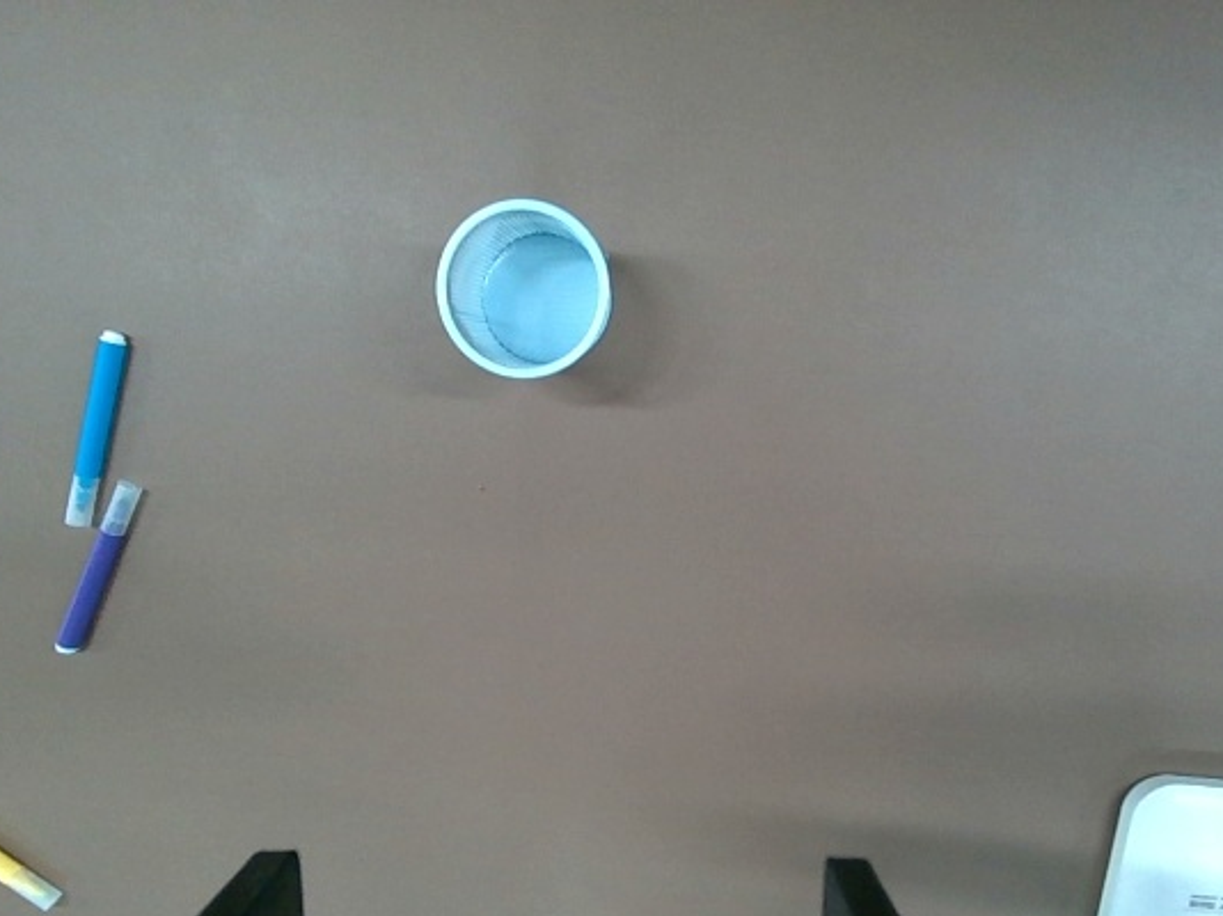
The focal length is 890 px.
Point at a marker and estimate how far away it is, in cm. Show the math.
Position in the image: (108, 367)
Edges: (79, 525), (115, 333)
Apparent size = √((115 - 79)² + (525 - 333)²) = 195 px
Actual size ≈ 13.3 cm
Distance from the camera = focal length · actual size / apparent size = 890 · 13.3 / 195 = 60.7 cm
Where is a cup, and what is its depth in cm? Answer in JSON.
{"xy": [521, 273], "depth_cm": 54.7}
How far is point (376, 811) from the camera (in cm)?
63.8
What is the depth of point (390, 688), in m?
0.617
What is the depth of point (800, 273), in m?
0.544
